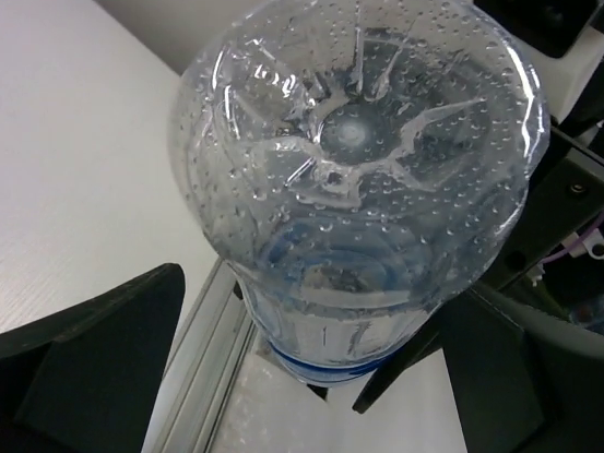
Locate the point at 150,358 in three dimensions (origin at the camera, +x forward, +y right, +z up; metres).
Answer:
(0.127, -0.045, -0.039)

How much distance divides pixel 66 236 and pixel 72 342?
0.370 metres

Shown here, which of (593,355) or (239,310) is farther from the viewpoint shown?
(239,310)

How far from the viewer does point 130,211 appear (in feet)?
1.573

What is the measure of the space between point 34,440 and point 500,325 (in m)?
0.093

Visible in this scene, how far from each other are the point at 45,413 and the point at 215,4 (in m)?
0.666

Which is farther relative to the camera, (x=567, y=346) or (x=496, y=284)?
(x=496, y=284)

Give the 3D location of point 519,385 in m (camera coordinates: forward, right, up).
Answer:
(0.082, 0.043, -0.032)

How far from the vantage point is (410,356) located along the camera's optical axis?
171 millimetres

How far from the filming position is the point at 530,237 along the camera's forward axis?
0.164m

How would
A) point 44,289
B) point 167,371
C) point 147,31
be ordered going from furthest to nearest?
point 147,31, point 167,371, point 44,289

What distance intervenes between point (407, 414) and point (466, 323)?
60.6 centimetres

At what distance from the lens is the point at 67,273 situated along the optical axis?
0.397m

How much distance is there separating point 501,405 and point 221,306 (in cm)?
43.6

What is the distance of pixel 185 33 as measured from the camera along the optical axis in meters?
0.669

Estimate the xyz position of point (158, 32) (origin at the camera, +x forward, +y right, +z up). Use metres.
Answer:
(0.676, -0.225, 0.306)

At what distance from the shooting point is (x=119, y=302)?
109mm

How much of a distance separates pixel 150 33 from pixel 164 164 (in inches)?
10.55

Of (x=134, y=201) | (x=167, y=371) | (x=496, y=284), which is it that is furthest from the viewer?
(x=134, y=201)

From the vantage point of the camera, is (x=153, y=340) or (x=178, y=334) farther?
(x=178, y=334)

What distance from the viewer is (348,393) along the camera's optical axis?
0.574m

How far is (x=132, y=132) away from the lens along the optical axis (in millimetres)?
539

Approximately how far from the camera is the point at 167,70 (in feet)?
2.144
